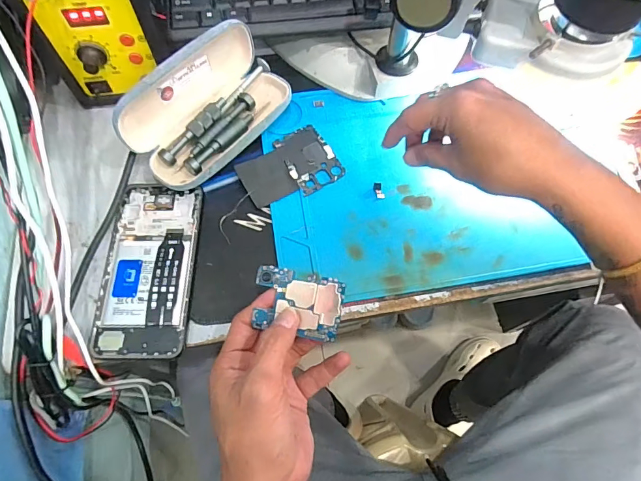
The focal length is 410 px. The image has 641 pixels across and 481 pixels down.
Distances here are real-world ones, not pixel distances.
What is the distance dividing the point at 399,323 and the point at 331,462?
1.986 feet

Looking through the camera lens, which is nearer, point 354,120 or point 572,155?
point 572,155

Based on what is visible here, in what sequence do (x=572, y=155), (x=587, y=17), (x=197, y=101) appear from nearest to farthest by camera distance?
(x=572, y=155) < (x=587, y=17) < (x=197, y=101)

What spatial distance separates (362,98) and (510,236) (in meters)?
0.202

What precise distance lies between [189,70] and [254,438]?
0.328 meters

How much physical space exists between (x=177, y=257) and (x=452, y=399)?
2.240 feet

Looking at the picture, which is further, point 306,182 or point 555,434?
point 555,434

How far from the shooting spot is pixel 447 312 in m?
1.062

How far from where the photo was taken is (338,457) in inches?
19.30

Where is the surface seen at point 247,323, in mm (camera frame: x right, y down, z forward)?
(-55, 62, 308)

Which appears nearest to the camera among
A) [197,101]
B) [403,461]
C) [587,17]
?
[587,17]

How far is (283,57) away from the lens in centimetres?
45.5

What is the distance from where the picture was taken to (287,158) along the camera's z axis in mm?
405

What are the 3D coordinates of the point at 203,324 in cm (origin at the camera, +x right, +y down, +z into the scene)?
(-9.9, 7.0, 34.6)

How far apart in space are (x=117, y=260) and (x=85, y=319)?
0.055 metres

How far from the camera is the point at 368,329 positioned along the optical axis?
3.318 feet

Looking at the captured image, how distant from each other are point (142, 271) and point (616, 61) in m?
0.414

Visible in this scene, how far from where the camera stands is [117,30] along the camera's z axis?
363mm

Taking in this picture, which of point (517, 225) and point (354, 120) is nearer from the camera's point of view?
point (517, 225)

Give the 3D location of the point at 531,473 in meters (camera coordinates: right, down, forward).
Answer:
(0.231, 0.254, 0.448)

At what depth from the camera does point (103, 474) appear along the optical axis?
454 millimetres

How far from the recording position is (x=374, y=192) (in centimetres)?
39.3

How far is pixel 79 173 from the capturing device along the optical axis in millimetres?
402
